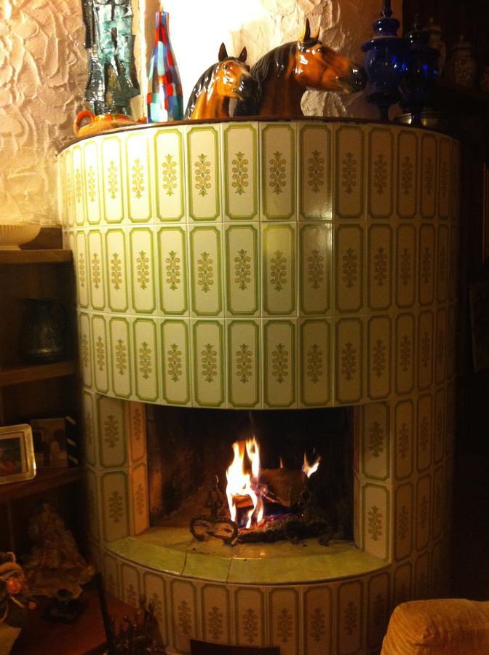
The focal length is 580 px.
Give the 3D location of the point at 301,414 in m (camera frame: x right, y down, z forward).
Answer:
(0.21, 0.31, 2.08)

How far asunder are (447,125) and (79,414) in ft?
5.86

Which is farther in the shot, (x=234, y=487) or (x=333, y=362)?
(x=234, y=487)

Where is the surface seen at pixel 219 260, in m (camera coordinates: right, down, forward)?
(-0.07, -0.19, 1.62)

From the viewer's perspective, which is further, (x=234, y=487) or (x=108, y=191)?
(x=234, y=487)

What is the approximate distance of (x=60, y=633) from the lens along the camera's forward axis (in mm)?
1729

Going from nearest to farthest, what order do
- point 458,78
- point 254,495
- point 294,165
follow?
1. point 294,165
2. point 254,495
3. point 458,78

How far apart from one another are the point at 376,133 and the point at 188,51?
85cm

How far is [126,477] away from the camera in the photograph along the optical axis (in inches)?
77.4

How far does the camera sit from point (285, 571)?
179 cm

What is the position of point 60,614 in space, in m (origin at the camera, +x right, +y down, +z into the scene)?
(-0.57, 0.88, 1.78)

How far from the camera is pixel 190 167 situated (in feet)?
5.27

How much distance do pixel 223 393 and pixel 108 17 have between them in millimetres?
1329

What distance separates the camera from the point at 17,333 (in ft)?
6.48

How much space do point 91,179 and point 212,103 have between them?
435 millimetres

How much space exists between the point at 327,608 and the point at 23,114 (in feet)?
6.16

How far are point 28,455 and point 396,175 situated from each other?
144 centimetres

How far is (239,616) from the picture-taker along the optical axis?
176 cm

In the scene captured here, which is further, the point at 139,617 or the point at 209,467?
the point at 209,467

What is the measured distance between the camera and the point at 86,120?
198 cm

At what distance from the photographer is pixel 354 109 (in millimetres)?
2043

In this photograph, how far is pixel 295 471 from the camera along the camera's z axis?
2086 mm

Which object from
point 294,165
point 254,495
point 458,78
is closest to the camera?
point 294,165
